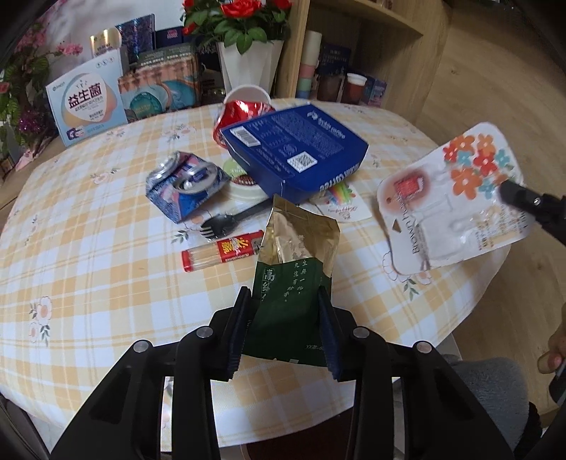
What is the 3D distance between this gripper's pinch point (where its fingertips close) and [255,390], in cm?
8.7

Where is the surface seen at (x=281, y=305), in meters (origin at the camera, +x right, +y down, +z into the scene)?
(0.000, 0.038, 0.113)

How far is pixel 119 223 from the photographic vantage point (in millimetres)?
211

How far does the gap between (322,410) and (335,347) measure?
0.381 feet

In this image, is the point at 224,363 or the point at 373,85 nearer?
the point at 224,363

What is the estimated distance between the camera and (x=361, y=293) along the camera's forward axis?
19.7 cm

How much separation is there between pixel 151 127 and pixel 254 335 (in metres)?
0.46

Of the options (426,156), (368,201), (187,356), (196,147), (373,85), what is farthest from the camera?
(373,85)

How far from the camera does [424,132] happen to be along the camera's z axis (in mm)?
634

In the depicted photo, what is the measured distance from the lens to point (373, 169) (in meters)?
0.33

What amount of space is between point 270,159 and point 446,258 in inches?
7.84

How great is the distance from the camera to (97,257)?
18.0cm

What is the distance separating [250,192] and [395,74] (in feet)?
2.47

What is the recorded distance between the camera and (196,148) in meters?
0.31

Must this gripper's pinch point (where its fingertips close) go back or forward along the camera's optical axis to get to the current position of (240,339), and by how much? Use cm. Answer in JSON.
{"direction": "back", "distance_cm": 4.5}

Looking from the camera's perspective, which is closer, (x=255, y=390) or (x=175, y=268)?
(x=255, y=390)

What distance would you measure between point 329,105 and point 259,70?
8.32 inches

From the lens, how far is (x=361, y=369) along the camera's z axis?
0.06m

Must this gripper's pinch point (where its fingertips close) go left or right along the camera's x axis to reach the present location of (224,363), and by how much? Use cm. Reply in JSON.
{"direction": "left", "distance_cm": 1.9}

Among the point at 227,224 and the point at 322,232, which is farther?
the point at 227,224

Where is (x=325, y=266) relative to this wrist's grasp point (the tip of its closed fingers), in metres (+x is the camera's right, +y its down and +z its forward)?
(0.028, -0.015, 0.007)

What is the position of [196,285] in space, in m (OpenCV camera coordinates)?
(-0.077, 0.046, 0.183)

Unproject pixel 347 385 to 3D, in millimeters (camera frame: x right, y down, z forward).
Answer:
(56, 127, 145)

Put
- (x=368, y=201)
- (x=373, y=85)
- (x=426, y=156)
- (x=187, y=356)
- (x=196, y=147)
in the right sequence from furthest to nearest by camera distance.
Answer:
1. (x=373, y=85)
2. (x=196, y=147)
3. (x=368, y=201)
4. (x=426, y=156)
5. (x=187, y=356)

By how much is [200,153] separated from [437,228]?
0.33m

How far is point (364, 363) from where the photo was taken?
0.202 feet

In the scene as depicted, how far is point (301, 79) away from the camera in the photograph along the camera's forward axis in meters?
0.49
